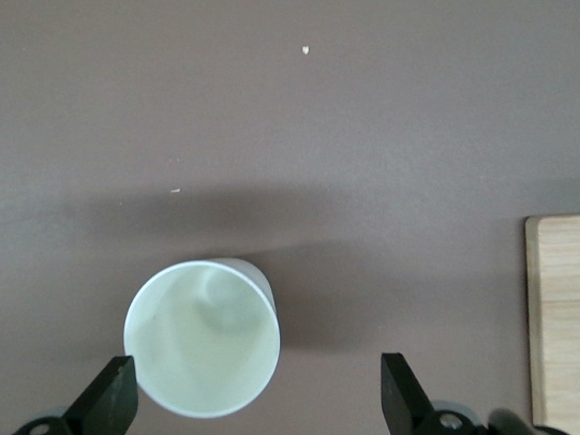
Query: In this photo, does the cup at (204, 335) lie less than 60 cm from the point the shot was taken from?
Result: yep
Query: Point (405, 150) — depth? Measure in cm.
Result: about 27.0 cm
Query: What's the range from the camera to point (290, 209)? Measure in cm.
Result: about 27.5 cm
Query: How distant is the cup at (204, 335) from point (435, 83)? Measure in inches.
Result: about 8.7 in
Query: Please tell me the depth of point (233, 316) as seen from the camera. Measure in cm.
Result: about 28.0 cm
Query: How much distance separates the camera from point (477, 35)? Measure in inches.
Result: about 10.4 in
